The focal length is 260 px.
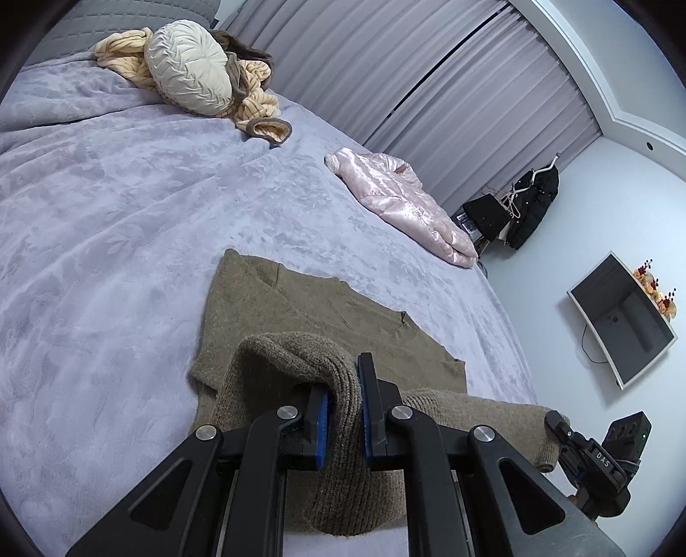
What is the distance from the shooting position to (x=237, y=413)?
4.34 inches

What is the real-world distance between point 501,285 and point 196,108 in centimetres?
208.5

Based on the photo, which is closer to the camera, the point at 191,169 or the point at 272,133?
the point at 191,169

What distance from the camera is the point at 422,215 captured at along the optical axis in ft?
2.498

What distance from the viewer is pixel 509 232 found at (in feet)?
5.641

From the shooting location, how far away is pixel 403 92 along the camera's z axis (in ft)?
4.370

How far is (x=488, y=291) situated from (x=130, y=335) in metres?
1.139

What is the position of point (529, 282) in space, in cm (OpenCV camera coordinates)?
(131.4, -7.0, 155.2)

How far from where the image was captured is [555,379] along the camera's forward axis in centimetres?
108.4

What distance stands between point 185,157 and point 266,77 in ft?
1.829

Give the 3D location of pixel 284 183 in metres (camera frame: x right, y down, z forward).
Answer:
(-0.126, -0.228, 0.511)

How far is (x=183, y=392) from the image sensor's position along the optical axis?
6.90 inches

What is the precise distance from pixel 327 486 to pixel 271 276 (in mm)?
277

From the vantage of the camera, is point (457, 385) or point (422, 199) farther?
point (422, 199)

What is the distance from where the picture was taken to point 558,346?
115.8cm

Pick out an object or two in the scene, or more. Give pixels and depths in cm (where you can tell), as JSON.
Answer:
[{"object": "lavender bed", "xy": [107, 214]}, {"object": "olive knit sweater", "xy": [308, 317], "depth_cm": 31.8}]

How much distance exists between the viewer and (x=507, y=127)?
1.378m

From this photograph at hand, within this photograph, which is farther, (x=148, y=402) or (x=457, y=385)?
(x=457, y=385)
